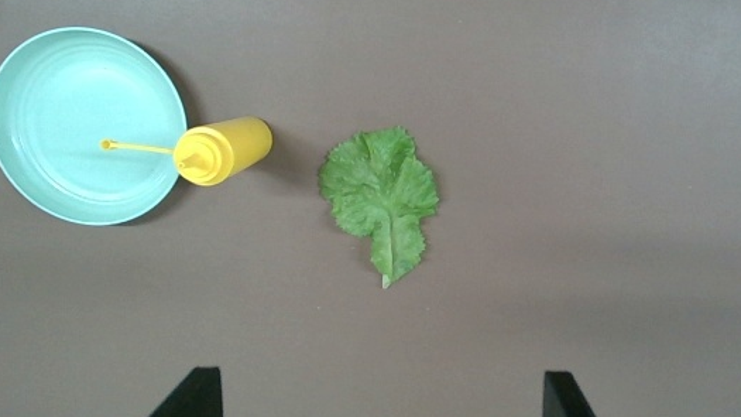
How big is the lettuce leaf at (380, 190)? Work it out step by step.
True size ≈ 14.8 cm
Edge pixels: (350, 139), (420, 258)
Size in the image = sqrt((420 - 350)^2 + (258 - 139)^2) = 138 px
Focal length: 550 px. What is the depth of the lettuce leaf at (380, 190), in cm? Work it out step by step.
Distance = focal length * true size / size in the image = 550 * 14.8 / 138 = 59.0 cm
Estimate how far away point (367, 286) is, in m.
0.60
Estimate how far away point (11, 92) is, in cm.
54.7
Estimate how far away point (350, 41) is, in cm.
55.7
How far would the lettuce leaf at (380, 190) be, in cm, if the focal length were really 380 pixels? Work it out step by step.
Distance = focal length * true size / size in the image = 380 * 14.8 / 138 = 40.8 cm
